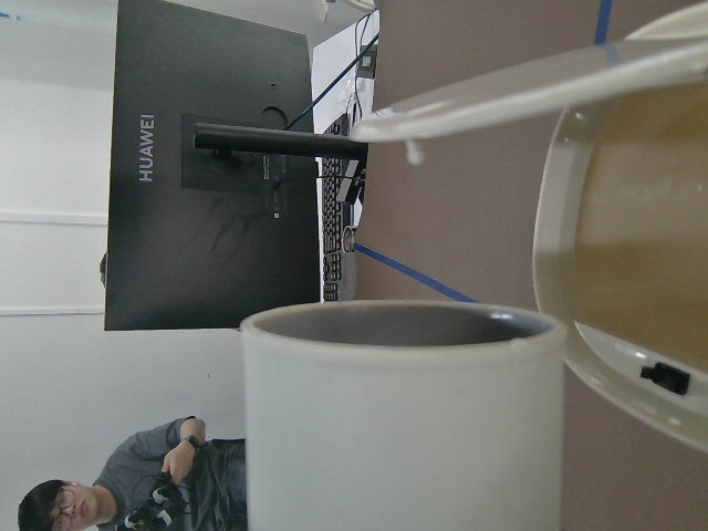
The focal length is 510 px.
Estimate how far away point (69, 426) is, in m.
2.477
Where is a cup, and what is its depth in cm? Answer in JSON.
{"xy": [402, 415], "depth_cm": 10.9}
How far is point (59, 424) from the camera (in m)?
2.460
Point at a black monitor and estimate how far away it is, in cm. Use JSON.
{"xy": [215, 243], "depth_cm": 77.4}
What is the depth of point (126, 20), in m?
0.791
